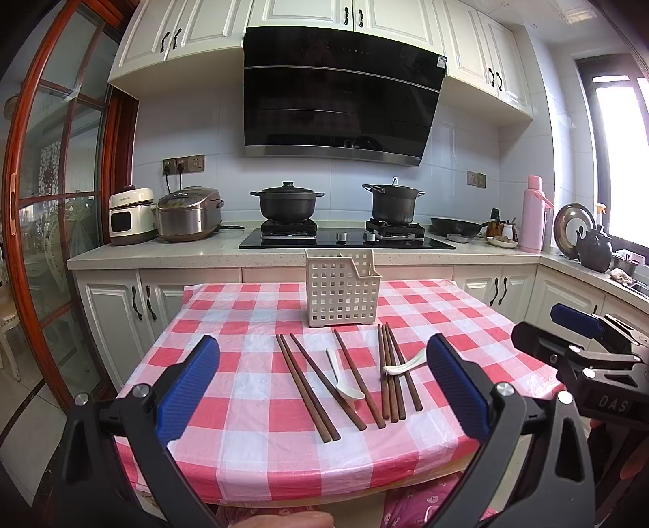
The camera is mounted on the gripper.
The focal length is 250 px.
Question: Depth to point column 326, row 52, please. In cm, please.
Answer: about 76.1 cm

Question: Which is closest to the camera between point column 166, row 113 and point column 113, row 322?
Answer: point column 113, row 322

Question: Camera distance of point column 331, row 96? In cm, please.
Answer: about 92.2 cm

